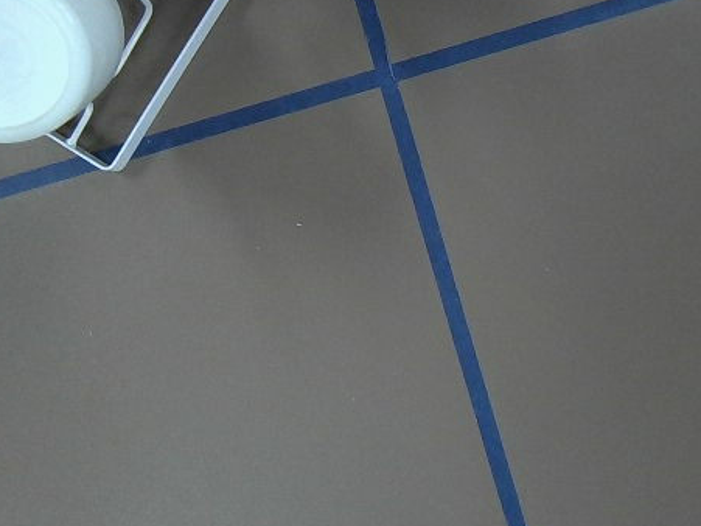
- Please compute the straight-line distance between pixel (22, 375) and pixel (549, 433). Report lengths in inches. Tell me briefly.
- Pixel (22, 375) and pixel (549, 433) sit about 11.4 inches from each other.
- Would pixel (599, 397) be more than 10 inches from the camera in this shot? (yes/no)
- Yes
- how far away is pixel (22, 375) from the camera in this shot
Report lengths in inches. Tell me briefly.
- Seen from the camera, pixel (22, 375) lies at a depth of 16.3 inches.
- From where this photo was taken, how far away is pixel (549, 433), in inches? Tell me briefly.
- The distance from the camera to pixel (549, 433) is 15.5 inches.
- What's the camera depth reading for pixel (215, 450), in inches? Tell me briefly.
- The distance from the camera to pixel (215, 450) is 16.1 inches.
